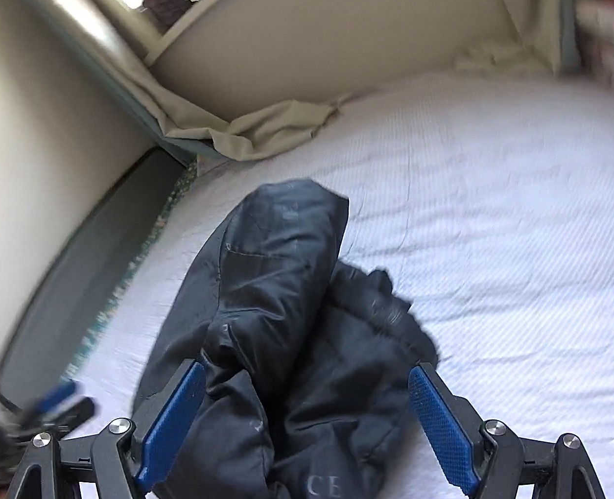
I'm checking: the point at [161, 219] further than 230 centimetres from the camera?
no
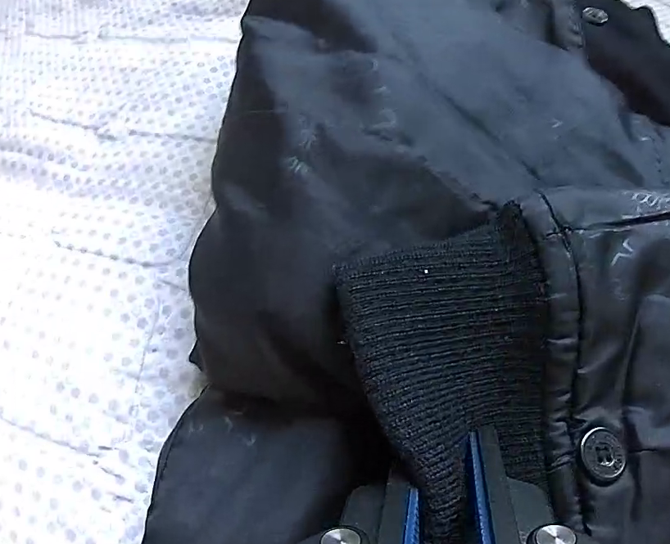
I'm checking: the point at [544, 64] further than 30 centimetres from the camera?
no
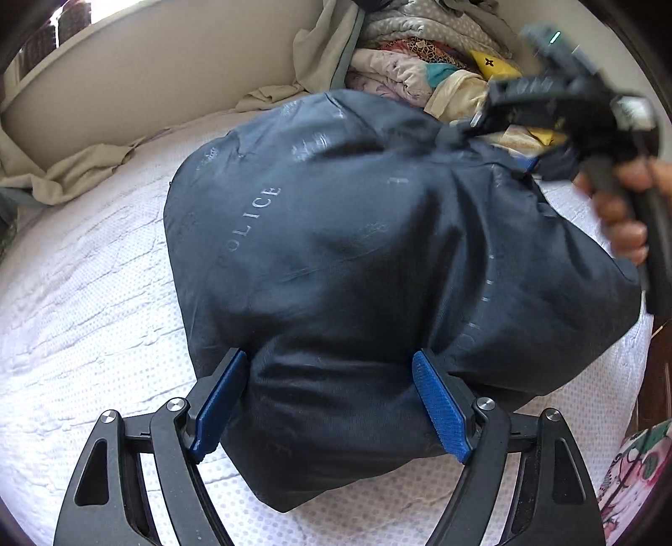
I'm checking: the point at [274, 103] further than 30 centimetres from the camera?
yes
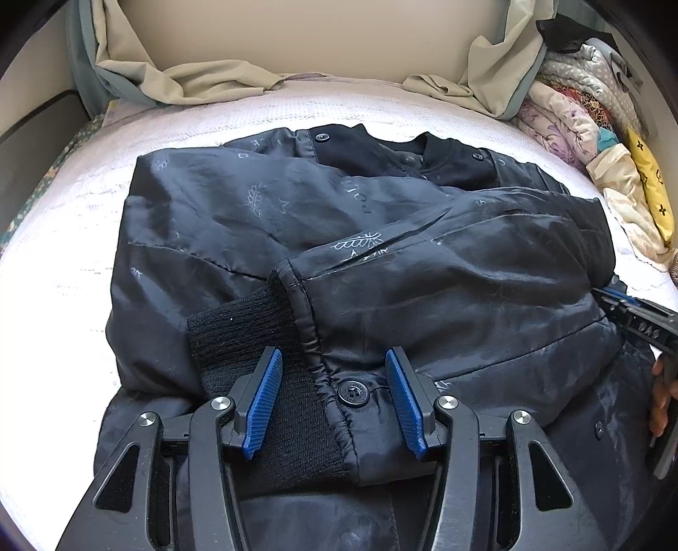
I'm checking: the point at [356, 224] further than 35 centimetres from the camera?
no
